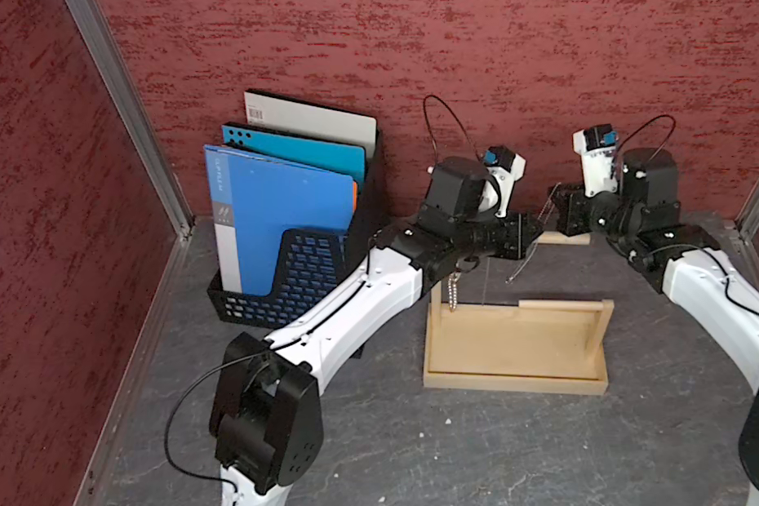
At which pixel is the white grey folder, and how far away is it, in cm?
(307, 121), 99.7 cm
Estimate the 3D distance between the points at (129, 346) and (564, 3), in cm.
95.0
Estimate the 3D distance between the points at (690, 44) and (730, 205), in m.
0.414
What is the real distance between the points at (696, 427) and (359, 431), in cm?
54.3
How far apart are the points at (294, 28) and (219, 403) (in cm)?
64.8
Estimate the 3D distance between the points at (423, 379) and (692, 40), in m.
0.703
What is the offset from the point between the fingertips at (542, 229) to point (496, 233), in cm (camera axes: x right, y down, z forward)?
-7.5, 1.2, -9.2
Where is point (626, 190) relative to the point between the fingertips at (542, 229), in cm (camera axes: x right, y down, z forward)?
7.9, -3.7, -13.5
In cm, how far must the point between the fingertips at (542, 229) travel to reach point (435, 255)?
26.1
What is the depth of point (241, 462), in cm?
57.7
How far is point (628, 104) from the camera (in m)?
1.056
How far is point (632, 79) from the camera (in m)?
1.012
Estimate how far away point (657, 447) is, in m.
0.932
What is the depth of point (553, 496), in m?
0.879
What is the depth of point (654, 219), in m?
0.707
